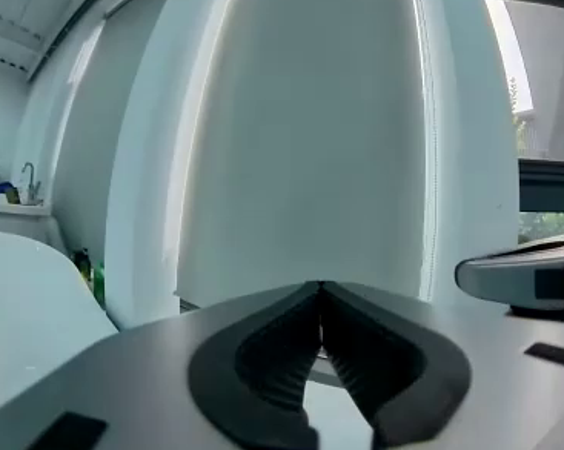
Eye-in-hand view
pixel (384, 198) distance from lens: 514 millimetres
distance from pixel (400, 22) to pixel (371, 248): 648 millimetres
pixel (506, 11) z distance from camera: 369 millimetres
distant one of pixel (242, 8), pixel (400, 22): pixel (242, 8)
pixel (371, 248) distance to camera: 539 millimetres
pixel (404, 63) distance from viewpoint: 455 millimetres
